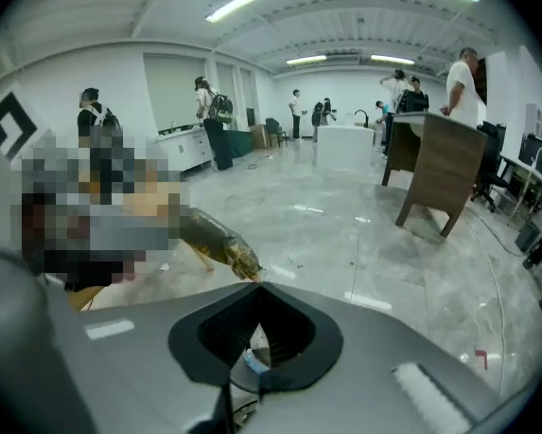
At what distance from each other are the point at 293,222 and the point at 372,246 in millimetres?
514

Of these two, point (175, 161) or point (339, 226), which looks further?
point (175, 161)

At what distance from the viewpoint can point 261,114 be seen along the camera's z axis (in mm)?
4052

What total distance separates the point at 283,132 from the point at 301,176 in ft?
8.800

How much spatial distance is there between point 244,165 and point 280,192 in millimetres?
1326

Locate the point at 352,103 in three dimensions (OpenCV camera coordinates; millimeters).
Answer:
(2596, -3485, 3443)

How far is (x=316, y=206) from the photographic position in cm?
112.5

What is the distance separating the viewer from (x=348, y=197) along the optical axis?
3.904 ft

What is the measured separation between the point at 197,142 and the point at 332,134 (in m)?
2.158

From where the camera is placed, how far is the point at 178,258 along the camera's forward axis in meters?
0.774

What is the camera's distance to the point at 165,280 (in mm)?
639

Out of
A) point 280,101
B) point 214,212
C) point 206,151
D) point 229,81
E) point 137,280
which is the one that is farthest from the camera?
point 280,101

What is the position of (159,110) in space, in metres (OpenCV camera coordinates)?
(-1.985, -1.927, 1.764)

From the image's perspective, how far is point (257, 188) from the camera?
1518mm

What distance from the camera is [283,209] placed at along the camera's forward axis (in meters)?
1.118

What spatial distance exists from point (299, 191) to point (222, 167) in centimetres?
153.4

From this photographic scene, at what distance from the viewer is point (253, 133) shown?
11.669ft

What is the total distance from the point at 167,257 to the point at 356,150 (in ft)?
7.272

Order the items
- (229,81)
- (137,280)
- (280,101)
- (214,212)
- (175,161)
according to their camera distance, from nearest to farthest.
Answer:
(137,280), (214,212), (175,161), (229,81), (280,101)

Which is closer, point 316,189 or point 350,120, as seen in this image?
point 316,189

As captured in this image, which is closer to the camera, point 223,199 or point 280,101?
point 223,199

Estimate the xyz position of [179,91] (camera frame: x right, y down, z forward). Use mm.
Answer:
(-1778, -2493, 1930)

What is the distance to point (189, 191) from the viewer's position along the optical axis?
164.1 centimetres
